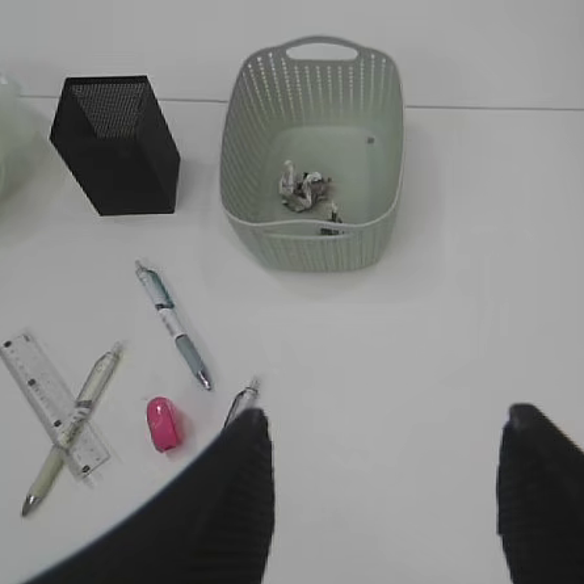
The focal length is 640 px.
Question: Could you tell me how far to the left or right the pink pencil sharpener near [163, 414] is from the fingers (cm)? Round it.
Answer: Estimate: 16 cm left.

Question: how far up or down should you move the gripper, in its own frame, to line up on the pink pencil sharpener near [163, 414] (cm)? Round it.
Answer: It's 22 cm down.

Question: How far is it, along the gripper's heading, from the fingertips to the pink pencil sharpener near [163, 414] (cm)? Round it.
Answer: Approx. 32 cm.

